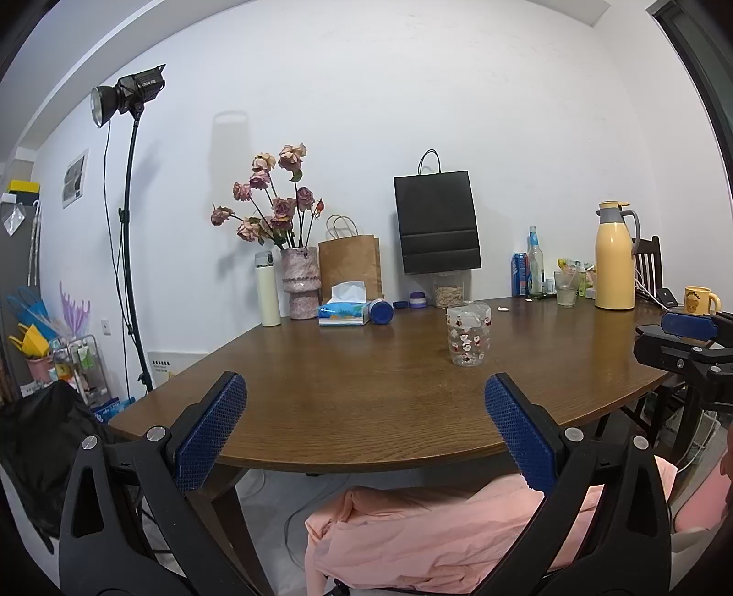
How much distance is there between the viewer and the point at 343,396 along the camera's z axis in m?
0.36

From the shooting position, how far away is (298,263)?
0.89m

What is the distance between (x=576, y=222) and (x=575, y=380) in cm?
98.8

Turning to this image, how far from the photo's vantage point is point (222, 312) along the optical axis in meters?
1.05

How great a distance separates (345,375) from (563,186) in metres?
1.16

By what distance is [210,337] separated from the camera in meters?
1.07

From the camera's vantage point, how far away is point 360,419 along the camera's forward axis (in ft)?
0.99

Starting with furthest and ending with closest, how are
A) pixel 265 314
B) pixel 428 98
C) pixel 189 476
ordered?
pixel 428 98 → pixel 265 314 → pixel 189 476

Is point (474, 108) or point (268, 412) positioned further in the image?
point (474, 108)

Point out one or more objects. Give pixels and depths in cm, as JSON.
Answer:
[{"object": "cup", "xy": [467, 333], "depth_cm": 40.1}, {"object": "brown paper bag", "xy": [350, 266], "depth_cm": 93.3}, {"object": "tissue box", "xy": [344, 309], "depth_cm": 77.8}, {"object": "white flask", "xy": [267, 288], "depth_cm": 84.0}, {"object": "desk", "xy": [347, 394], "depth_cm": 37.2}, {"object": "black paper bag", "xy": [437, 223], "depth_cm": 85.6}]

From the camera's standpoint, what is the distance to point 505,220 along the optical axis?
962 mm

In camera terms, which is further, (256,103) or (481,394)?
(256,103)

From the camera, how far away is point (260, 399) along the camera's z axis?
0.36 metres

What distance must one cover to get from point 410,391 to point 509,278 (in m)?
0.82

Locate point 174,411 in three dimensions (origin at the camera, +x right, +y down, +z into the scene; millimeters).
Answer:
(-268, 169, 305)

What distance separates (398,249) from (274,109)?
781mm

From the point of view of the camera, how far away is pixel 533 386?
312 mm

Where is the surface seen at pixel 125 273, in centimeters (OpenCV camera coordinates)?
(-81.3, -6.1, 70.2)
